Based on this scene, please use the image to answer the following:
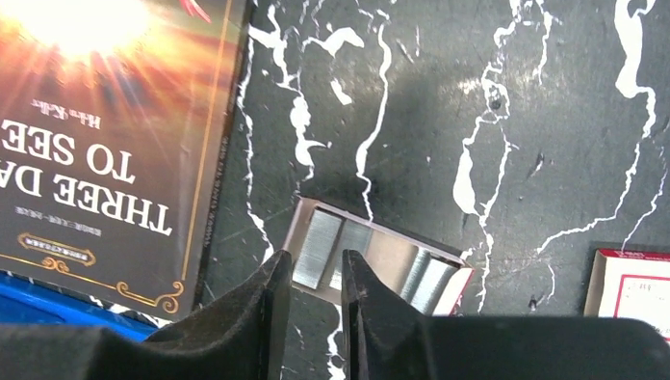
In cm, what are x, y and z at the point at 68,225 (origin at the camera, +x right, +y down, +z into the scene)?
(-12.6, 1.7, 19.6)

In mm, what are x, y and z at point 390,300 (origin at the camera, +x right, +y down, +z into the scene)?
(13, 25, 95)

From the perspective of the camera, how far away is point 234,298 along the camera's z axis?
0.10 metres

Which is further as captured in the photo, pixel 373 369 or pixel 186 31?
pixel 186 31

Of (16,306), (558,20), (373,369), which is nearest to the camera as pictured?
(373,369)

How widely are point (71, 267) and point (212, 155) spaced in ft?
0.31

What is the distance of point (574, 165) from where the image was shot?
16.5 cm

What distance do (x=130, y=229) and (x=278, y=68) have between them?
0.329 feet

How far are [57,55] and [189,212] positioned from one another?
0.09 meters

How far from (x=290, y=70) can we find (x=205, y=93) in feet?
0.12

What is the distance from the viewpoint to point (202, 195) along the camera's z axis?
0.18 m

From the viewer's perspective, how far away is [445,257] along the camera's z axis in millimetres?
174

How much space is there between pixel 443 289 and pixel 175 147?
130mm

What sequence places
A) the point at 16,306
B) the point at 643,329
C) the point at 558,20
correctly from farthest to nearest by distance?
the point at 16,306, the point at 558,20, the point at 643,329

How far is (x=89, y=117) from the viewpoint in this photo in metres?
0.18

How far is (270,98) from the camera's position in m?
0.18

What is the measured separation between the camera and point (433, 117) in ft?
0.56

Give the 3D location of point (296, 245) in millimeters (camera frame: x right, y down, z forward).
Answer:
(-17, 25, 184)

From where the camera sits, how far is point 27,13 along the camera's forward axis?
0.579 ft

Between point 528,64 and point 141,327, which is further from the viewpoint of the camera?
point 141,327

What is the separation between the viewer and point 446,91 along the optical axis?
16.8 cm

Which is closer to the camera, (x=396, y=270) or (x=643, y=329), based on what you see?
(x=643, y=329)
